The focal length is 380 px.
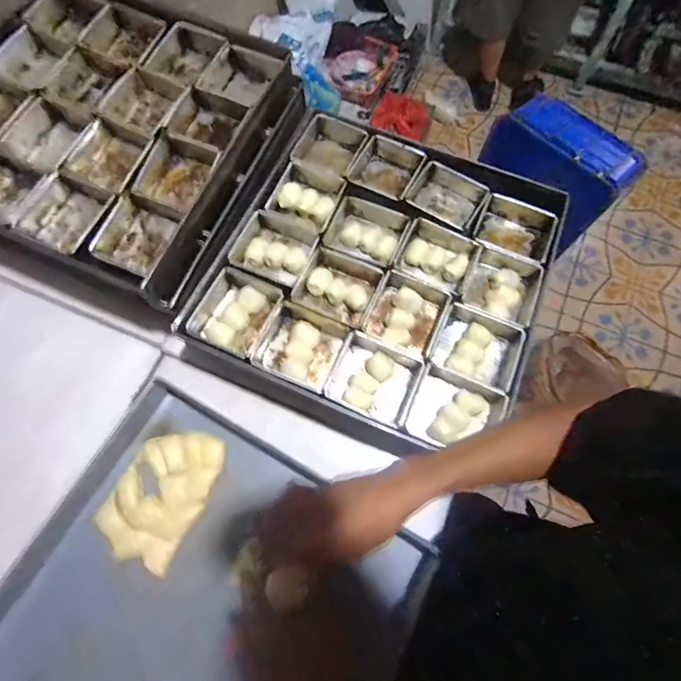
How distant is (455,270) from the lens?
1.886 feet

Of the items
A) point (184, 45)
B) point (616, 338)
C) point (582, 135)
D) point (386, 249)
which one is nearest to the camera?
point (386, 249)

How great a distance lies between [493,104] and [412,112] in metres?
0.661

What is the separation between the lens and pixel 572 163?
3.507 feet

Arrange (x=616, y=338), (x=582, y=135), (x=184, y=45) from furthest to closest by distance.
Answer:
(x=616, y=338), (x=582, y=135), (x=184, y=45)

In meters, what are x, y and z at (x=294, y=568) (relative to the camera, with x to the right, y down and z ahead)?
(-0.054, 0.263, 0.436)

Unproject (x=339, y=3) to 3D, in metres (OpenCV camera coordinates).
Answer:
(-0.005, -1.604, 1.797)

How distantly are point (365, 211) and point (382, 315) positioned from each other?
0.178 metres

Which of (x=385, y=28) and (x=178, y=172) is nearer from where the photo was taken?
(x=178, y=172)

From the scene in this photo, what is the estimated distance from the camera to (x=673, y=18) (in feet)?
5.810

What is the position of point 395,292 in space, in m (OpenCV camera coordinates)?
(0.083, -0.072, 0.564)

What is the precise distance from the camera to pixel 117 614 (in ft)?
1.879

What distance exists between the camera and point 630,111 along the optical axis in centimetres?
189.9

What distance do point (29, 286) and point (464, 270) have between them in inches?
28.46

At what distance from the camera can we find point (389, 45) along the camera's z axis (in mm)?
1853

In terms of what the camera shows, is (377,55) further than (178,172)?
Yes

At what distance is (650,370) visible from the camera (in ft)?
4.834

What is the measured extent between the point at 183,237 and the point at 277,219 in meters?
0.141

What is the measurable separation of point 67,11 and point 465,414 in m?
0.921

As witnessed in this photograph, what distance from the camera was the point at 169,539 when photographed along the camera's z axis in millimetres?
517

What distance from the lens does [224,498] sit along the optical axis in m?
0.550

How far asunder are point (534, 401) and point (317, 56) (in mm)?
1746
